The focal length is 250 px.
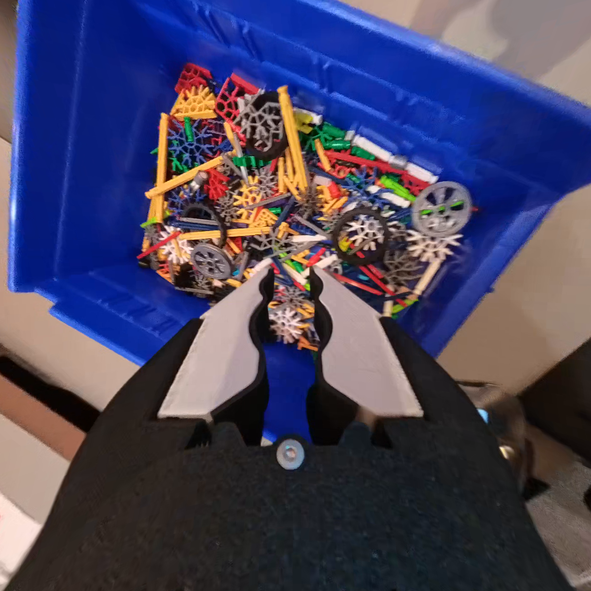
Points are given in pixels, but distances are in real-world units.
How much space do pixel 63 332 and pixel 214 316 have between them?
350 mm

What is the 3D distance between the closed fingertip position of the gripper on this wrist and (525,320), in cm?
20.1

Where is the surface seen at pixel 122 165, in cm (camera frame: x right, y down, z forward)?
(-14.0, -10.5, 20.0)

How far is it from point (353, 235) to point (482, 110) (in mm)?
107

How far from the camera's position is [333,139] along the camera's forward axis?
18.4 centimetres

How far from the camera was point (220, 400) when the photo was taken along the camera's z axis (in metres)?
0.066

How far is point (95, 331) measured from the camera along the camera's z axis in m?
0.172

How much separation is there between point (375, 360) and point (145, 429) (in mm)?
64

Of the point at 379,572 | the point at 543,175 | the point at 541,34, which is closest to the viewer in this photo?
the point at 379,572

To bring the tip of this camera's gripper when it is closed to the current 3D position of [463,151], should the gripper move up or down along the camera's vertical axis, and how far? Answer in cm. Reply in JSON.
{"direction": "up", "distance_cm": 6.6}

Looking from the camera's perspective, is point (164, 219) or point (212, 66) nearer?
point (212, 66)

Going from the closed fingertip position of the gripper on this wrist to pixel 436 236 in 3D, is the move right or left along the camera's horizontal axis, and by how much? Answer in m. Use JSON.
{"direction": "right", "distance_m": 0.104}

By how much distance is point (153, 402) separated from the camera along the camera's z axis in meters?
0.065

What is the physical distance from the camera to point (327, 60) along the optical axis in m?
0.124

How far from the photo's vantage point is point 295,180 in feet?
0.646

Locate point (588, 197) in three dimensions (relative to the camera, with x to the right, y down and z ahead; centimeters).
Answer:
(20.8, -6.9, 17.6)

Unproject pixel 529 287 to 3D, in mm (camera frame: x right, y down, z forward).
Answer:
(187, -7, 198)

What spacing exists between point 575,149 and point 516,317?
0.145m

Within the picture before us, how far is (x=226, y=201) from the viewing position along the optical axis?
21.7 cm

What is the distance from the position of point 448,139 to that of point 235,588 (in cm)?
18.9

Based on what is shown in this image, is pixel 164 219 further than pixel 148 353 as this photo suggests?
Yes

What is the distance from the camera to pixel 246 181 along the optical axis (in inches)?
8.14

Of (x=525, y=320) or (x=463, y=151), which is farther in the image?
(x=525, y=320)

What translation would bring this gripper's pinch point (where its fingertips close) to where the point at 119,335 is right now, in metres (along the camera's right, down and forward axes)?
(-0.126, 0.044, 0.026)

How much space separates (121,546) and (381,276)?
199 mm

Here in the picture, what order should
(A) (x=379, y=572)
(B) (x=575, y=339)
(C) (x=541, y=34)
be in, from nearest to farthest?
(A) (x=379, y=572), (C) (x=541, y=34), (B) (x=575, y=339)

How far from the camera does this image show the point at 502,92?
0.318ft
